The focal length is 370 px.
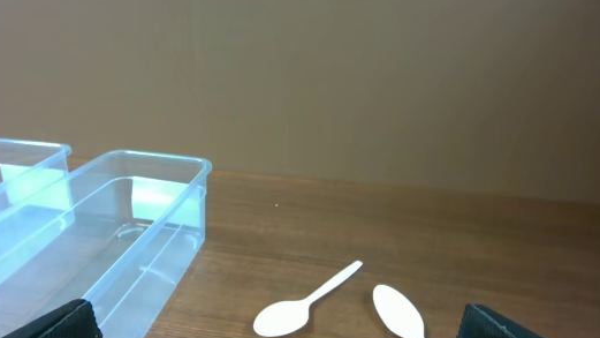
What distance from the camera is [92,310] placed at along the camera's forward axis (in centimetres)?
8.9

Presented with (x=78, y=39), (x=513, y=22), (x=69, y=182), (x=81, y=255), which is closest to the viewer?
(x=69, y=182)

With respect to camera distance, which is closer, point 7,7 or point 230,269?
point 230,269

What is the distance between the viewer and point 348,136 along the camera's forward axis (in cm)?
61.0

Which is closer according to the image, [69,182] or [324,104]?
[69,182]

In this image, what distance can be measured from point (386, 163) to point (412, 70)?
149 mm

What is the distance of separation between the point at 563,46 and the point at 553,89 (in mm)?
58

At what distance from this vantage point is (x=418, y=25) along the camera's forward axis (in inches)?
21.16

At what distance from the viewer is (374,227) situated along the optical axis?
506 millimetres

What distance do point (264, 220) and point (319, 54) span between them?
10.14 inches

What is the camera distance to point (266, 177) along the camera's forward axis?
0.633 meters

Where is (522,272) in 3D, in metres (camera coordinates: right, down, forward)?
(0.255, 0.120, 0.439)

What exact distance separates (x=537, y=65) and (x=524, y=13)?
0.247ft

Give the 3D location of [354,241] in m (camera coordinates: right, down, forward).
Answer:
(0.067, 0.092, 0.472)

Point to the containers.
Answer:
(131, 242)

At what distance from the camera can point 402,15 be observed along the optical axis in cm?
53.4

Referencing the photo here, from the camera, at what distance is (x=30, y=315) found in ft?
1.037

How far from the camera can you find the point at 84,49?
22.68 inches
